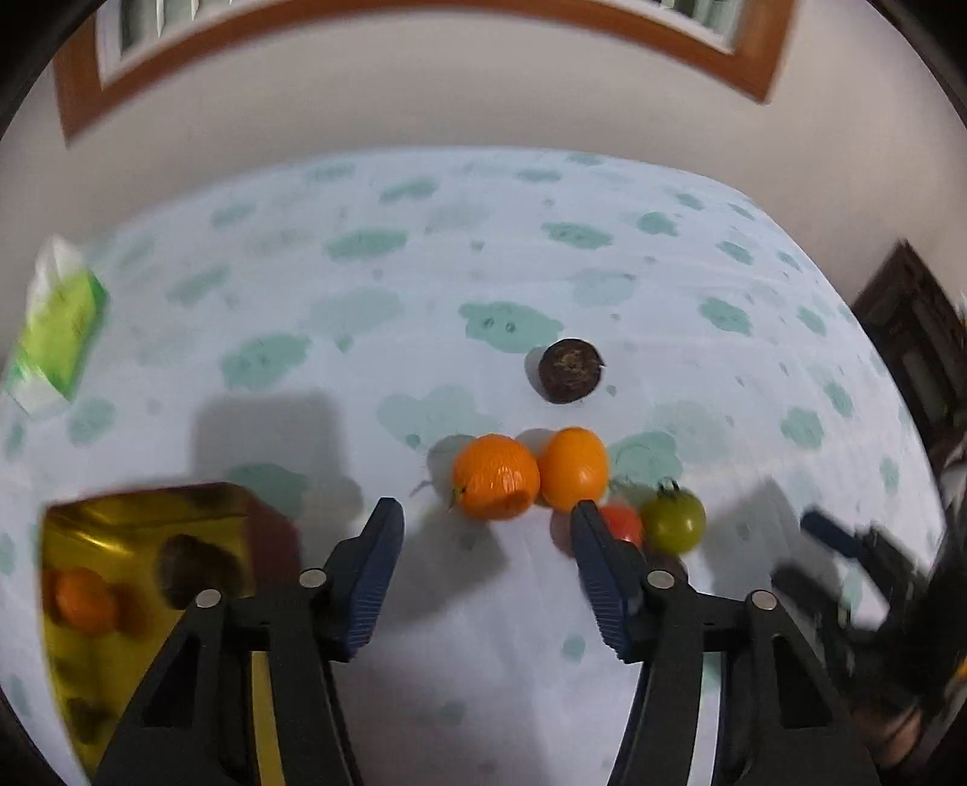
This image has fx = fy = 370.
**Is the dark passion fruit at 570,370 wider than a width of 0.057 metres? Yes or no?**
No.

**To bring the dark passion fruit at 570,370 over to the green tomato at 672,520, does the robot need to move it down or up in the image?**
Down.

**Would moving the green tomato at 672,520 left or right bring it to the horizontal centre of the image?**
Left.

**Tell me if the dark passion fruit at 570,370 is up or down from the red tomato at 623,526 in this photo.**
Up.

